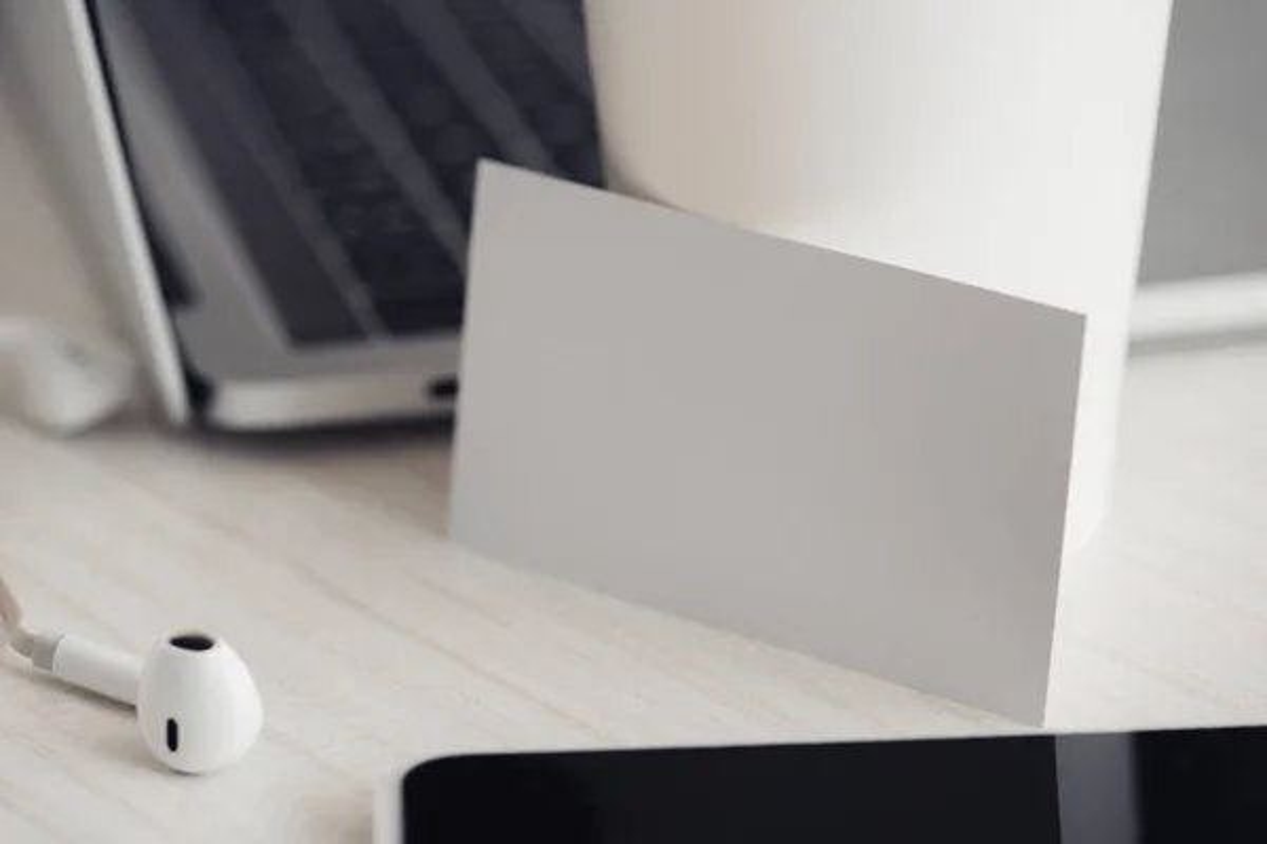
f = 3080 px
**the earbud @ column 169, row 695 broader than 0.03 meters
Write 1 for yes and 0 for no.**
0

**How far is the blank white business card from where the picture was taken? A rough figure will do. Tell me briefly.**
About 0.41 meters.

